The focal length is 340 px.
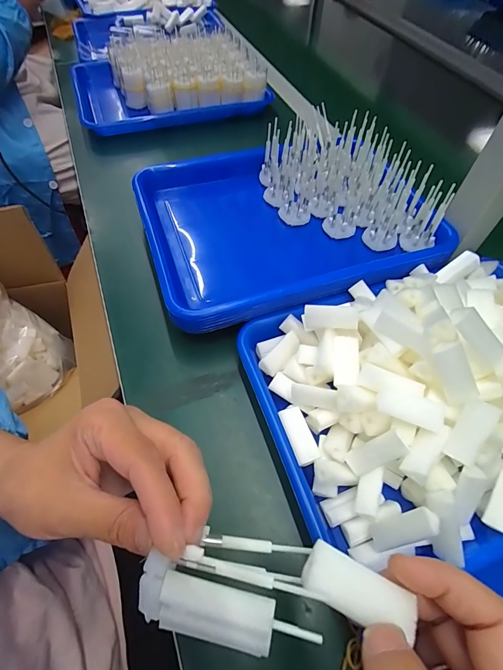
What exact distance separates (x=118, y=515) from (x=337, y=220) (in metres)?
0.36

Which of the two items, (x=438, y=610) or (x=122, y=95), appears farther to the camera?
(x=122, y=95)

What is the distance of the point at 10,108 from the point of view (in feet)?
2.66

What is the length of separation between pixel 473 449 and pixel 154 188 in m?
0.44

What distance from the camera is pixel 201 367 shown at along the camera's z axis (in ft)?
1.12

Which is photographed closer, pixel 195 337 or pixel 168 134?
pixel 195 337

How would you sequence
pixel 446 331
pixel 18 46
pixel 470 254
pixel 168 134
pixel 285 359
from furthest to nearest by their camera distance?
pixel 18 46 > pixel 168 134 > pixel 470 254 > pixel 285 359 > pixel 446 331

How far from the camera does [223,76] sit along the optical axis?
1.865ft

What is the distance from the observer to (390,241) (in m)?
0.40

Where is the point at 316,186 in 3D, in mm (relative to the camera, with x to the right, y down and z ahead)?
(81, -185, 428)

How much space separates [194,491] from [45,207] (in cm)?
102.7

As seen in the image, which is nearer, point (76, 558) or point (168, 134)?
point (76, 558)

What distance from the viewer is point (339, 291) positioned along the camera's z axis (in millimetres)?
355

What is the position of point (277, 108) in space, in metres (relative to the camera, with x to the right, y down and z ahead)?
(0.047, -0.413, 0.625)

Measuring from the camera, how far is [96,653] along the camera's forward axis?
29.5 centimetres

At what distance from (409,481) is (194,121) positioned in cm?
61.8

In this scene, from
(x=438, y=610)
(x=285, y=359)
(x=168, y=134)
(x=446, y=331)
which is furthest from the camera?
(x=168, y=134)

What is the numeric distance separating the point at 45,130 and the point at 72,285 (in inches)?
18.98

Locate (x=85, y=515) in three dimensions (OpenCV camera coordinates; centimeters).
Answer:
(-7.7, 8.4, 15.9)

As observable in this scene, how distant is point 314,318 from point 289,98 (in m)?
0.53

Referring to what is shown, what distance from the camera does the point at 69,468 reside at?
0.569 feet

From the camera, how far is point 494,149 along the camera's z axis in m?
0.34

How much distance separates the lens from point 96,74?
67.3 centimetres
